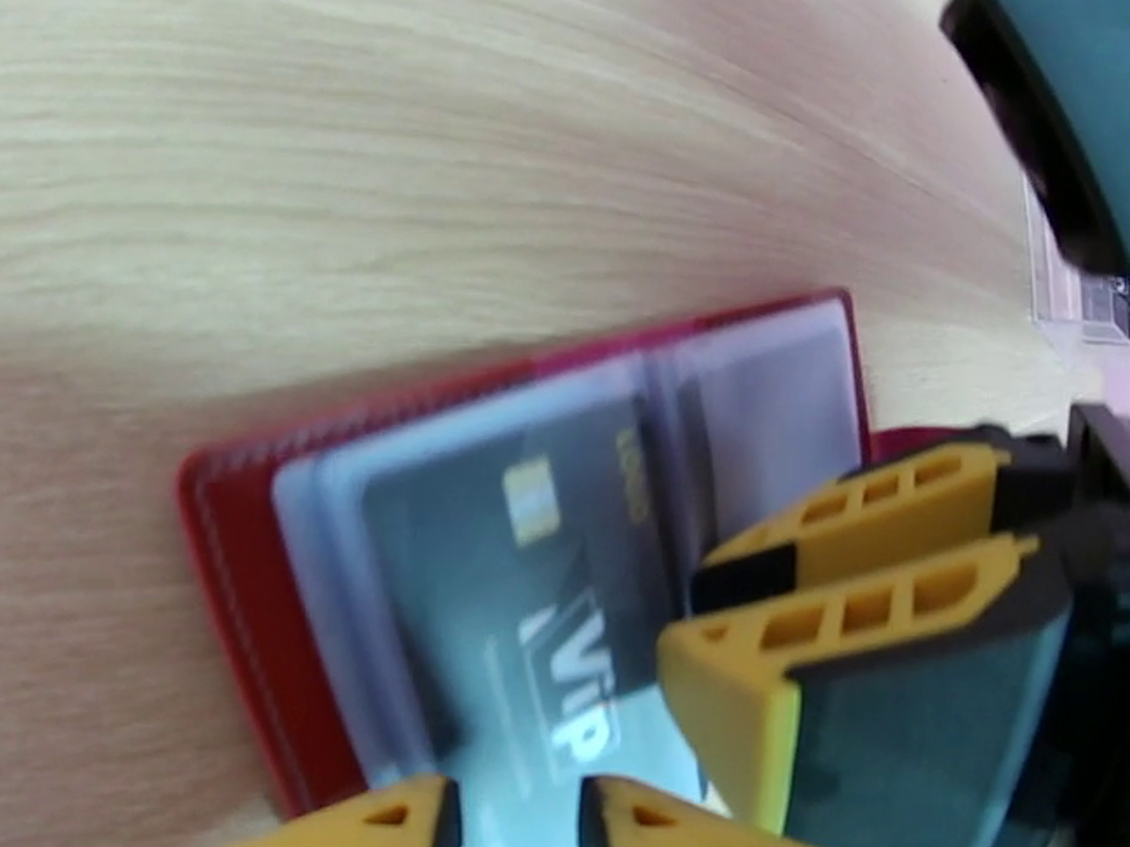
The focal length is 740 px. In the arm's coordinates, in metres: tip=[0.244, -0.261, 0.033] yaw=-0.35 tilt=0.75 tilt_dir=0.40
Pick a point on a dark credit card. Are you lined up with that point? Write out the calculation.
Dark credit card: pixel (501, 596)
Spot straight below the gripper: (459, 760)
Gap right in the picture ≈ 0.008 m
Gap up in the picture ≈ 0.025 m
Picture right, in the arm's axes = (cos(yaw), sin(yaw)) = (cos(-0.35), sin(-0.35)) = (0.939, -0.343)
Picture up, in the arm's axes = (-sin(yaw), cos(yaw)) = (0.343, 0.939)
Move = gap right × picture right + gap up × picture up = 0.008 × (0.939, -0.343) + 0.025 × (0.343, 0.939) = (0.016, 0.021) m
New position = tip + move = (0.244, -0.261) + (0.016, 0.021) = (0.260, -0.240) m
Length of the move = √(0.016² + 0.021²) = 0.026 m
Lined up (within 0.02 m)? 0.026 ≥ 0.02, so no
